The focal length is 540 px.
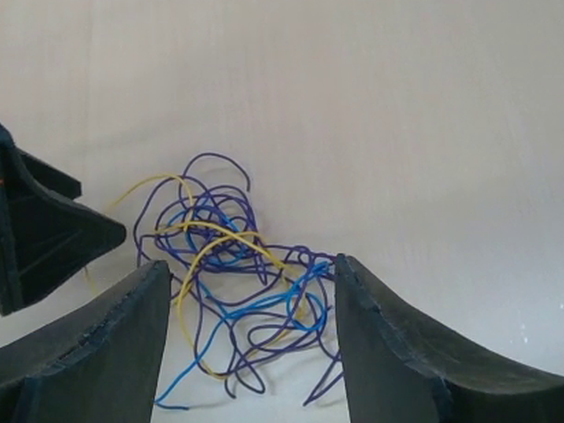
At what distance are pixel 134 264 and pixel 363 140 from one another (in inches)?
7.04

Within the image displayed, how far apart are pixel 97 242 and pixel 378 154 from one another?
18.4 cm

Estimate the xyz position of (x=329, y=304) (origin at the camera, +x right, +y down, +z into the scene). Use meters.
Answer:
(0.028, 0.056, 0.328)

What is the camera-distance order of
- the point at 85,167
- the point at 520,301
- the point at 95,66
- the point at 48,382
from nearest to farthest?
the point at 48,382, the point at 520,301, the point at 85,167, the point at 95,66

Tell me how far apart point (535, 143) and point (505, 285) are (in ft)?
0.30

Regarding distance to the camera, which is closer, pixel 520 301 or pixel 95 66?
pixel 520 301

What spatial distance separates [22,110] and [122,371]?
0.43 m

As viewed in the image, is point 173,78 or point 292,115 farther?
point 173,78

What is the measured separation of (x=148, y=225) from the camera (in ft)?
1.26

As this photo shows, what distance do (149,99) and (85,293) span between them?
15.8 cm

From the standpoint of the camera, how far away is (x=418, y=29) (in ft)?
1.25

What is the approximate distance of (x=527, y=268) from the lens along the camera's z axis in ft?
1.00

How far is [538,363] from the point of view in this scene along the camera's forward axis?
11.33 inches

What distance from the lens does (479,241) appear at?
12.54 inches

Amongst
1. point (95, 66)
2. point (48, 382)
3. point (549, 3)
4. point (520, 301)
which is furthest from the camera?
point (95, 66)

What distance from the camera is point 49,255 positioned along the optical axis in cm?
28.5

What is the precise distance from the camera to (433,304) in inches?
12.31

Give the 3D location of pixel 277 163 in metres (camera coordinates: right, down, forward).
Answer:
(-0.003, -0.033, 0.373)

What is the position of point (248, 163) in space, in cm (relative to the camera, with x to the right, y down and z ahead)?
(-2.4, -3.4, 38.0)

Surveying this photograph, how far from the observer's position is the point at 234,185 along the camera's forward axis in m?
0.38

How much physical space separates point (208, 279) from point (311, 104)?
14.2 cm

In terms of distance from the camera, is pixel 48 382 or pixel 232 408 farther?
pixel 232 408

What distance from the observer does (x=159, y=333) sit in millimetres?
127
